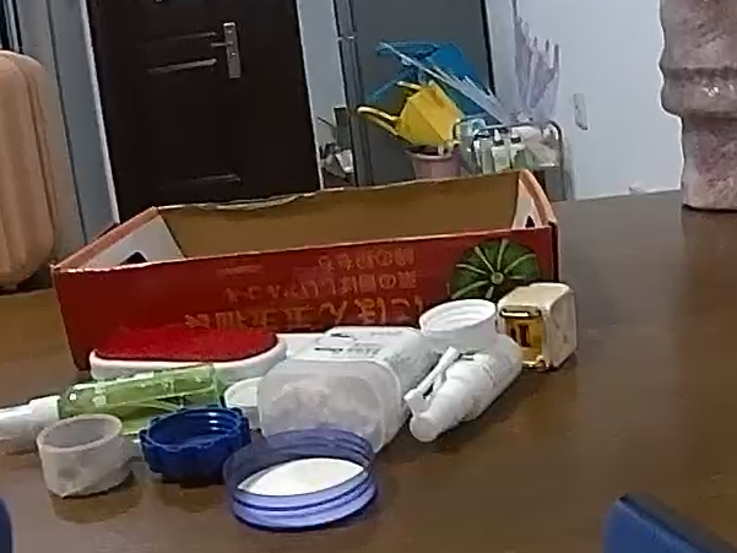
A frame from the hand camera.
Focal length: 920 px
Reply with right or left: which side of the tape roll is the white jar on in the image?

right

Is the gripper opening of 2 cm wide enough to fit around the blue cap located at (194, 443)? Reply YES or NO.

NO

Versus the white jar, is the green spray bottle further right or further left in the image?

left

Which direction, right or left, gets the tape roll over to the blue-rimmed lid?

right

Someone wants to drag the blue cap located at (194, 443) to the white jar. Do they drag it right or left in the picture?

right

Could you check if the red cardboard box located at (298, 265) is to the left or right of the tape roll in this image?

right

is the red cardboard box located at (298, 265) down or up from the green spray bottle in the photo? one word answer

up

